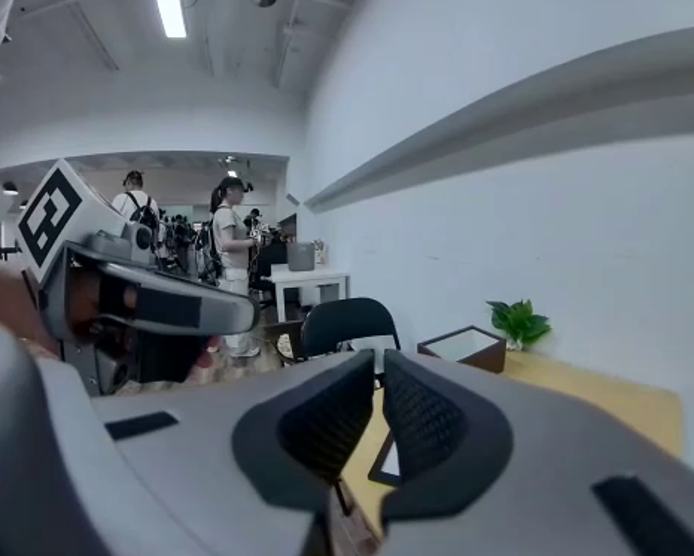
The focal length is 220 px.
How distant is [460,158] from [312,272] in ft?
5.367

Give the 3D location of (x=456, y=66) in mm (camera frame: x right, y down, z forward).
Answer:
(333, -670, 470)

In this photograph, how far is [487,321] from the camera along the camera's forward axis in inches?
28.46

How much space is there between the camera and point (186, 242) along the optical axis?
4.240 metres

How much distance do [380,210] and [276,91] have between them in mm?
2925

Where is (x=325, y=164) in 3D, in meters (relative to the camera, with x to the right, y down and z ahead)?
(-0.216, -1.005, 1.861)

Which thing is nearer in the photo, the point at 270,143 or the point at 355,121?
the point at 355,121

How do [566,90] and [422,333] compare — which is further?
[422,333]

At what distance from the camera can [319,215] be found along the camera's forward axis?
2.837 m

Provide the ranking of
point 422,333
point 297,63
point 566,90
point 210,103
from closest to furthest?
point 566,90
point 422,333
point 297,63
point 210,103

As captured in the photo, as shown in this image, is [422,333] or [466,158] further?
[422,333]

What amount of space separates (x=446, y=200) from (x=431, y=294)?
0.437 meters

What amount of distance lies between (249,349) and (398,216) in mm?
1864

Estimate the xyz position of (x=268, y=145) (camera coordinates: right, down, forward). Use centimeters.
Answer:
(-116.5, -182.9, 280.9)

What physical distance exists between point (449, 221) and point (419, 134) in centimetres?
37.4

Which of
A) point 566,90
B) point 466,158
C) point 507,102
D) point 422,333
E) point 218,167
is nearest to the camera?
point 566,90

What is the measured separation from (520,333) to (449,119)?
730 mm

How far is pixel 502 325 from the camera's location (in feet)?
2.028

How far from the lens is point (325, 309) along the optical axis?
1.047 m

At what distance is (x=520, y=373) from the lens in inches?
19.17

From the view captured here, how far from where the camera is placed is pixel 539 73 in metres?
0.266

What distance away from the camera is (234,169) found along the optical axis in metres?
4.200

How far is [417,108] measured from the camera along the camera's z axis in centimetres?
68.0
